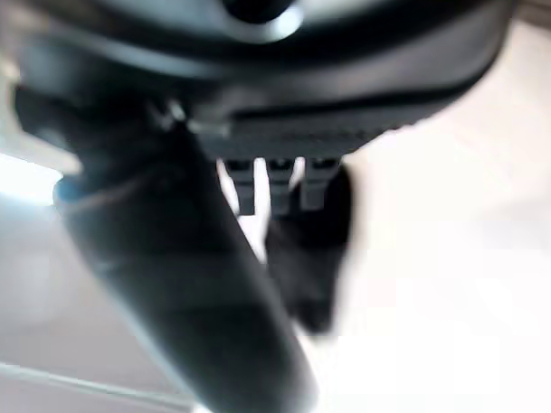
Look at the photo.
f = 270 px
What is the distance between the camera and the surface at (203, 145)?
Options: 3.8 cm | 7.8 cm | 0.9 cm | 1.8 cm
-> 7.8 cm
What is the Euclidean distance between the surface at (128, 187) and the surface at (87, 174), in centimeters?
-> 0.9 cm
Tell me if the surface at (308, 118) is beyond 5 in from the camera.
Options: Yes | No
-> No
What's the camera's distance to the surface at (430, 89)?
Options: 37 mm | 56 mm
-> 56 mm
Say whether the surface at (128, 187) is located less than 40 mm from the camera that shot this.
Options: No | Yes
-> No
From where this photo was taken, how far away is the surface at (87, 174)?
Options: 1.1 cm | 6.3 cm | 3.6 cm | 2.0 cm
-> 6.3 cm
